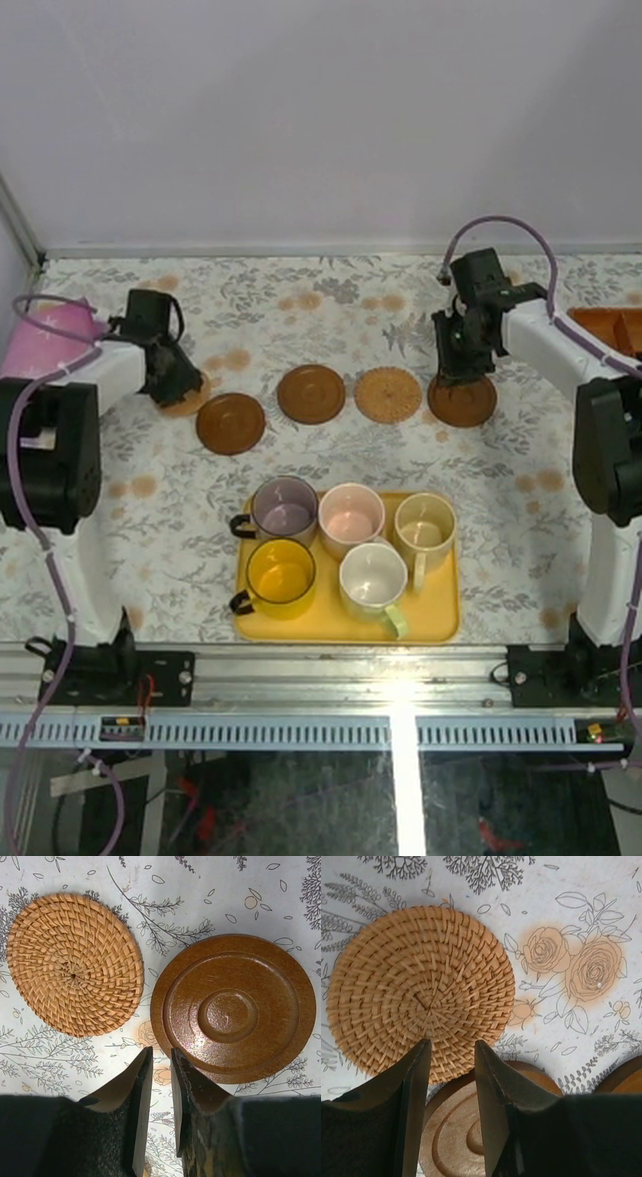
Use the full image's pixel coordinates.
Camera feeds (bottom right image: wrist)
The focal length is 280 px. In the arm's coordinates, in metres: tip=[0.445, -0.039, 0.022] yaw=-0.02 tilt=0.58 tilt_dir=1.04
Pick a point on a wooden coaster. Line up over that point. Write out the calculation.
Wooden coaster: at (457, 1131)
Where the gripper would land: (448, 1041)
Error right in the image ≈ 0.005 m
Error up in the image ≈ -0.067 m
Image right, in the arm's axes = (cos(yaw), sin(yaw)) = (cos(-0.02), sin(-0.02)) = (1.000, -0.020)
Image up, in the arm's axes = (-sin(yaw), cos(yaw)) = (0.020, 1.000)
Move = error right × image right + error up × image up = 0.005 × (1.000, -0.020) + (-0.067) × (0.020, 1.000) = (0.004, -0.067) m
Target = tip + move = (0.445, -0.039) + (0.004, -0.067) = (0.449, -0.106) m
Distance to move = √(0.004² + (-0.067)²) = 0.067 m
Lined up before moving (within 0.02 m)? 0.067 ≥ 0.02, so no
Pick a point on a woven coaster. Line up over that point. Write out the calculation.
Woven coaster: at (420, 993)
Where the gripper would land: (448, 1041)
Error right in the image ≈ -0.015 m
Error up in the image ≈ 0.030 m
Image right, in the arm's axes = (cos(yaw), sin(yaw)) = (cos(-0.02), sin(-0.02)) = (1.000, -0.020)
Image up, in the arm's axes = (-sin(yaw), cos(yaw)) = (0.020, 1.000)
Move = error right × image right + error up × image up = -0.015 × (1.000, -0.020) + 0.030 × (0.020, 1.000) = (-0.014, 0.030) m
Target = tip + move = (0.445, -0.039) + (-0.014, 0.030) = (0.431, -0.009) m
Distance to move = √((-0.014)² + 0.030²) = 0.033 m
Lined up before moving (within 0.02 m)? 0.033 ≥ 0.02, so no
